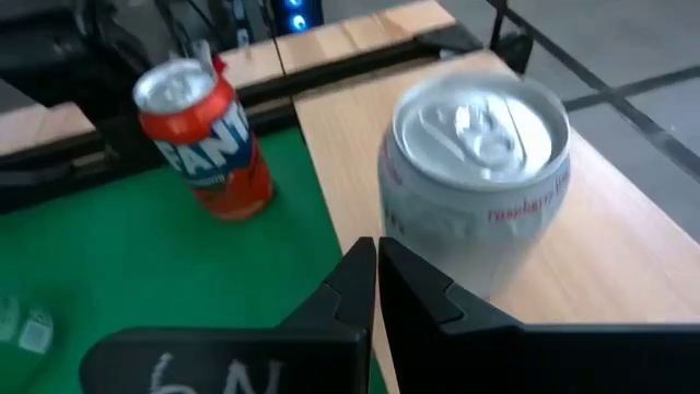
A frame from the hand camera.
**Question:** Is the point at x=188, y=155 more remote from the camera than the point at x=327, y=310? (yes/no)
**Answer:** Yes

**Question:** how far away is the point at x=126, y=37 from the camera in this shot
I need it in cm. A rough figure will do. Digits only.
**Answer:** 29

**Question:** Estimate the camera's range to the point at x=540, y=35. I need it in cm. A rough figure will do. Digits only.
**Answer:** 179

